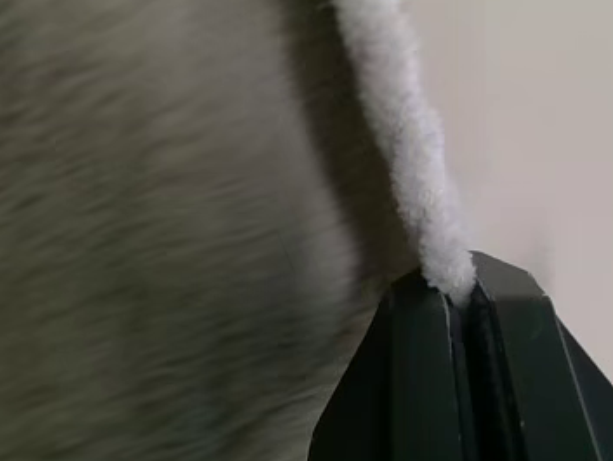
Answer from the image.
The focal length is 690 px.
quick check: the spot at pixel (553, 409) or the spot at pixel (230, 249) closer to cam? Answer in a sentence.
=> Between the spot at pixel (553, 409) and the spot at pixel (230, 249), the lens is nearest to the spot at pixel (553, 409).
Work out how far the spot at pixel (174, 373) is from the camera's viewpoint. Answer in a sentence.
=> The estimated depth of the spot at pixel (174, 373) from the camera is 7.7 centimetres.
From the camera, how far is the spot at pixel (462, 314)? Answer in a sentence.
=> Measured from the camera, the spot at pixel (462, 314) is 7.5 centimetres away.
The spot at pixel (160, 84) closer than 10 centimetres to the lens? Write 1 for yes and 0 for no.
=> 1
Camera-to-spot at pixel (197, 101) range? Answer in a sentence.
=> From the lens, the spot at pixel (197, 101) is about 7.8 centimetres away.
distance the spot at pixel (462, 314) and the spot at pixel (197, 101)
Answer in a sentence.
=> The real-world distance between the spot at pixel (462, 314) and the spot at pixel (197, 101) is approximately 3.8 centimetres.
Estimate the camera's range to the spot at pixel (285, 100). Answer in a sentence.
=> Relative to the camera, the spot at pixel (285, 100) sits at a depth of 8.1 centimetres.
Please estimate how far the spot at pixel (285, 100) lies from the spot at pixel (174, 373). Answer in a sentence.
=> The direct distance between the spot at pixel (285, 100) and the spot at pixel (174, 373) works out to 3.4 centimetres.
